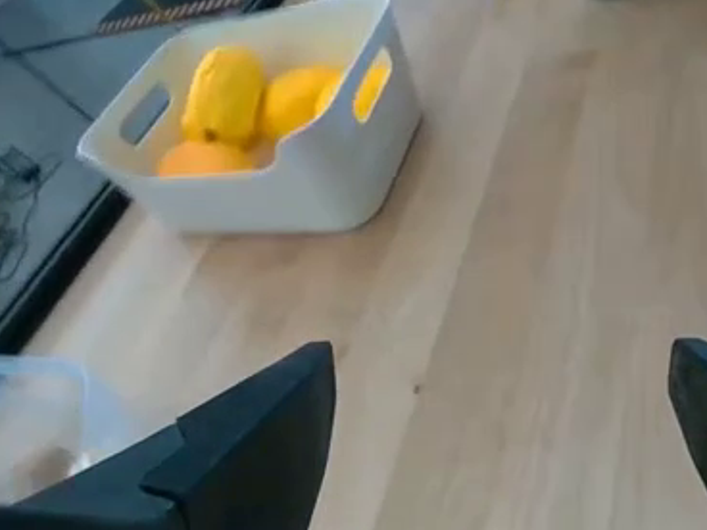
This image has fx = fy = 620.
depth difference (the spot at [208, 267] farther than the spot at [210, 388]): 7.1 centimeters.
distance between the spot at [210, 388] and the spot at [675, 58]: 33.5 centimeters.
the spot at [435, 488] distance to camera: 25.6 centimeters.
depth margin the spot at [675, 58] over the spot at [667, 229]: 7.3 centimeters.
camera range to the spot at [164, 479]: 6.4 centimeters.
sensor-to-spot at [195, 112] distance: 42.3 centimeters.
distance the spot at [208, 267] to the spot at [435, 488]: 22.8 centimeters.
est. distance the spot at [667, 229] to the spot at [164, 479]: 28.0 centimeters.
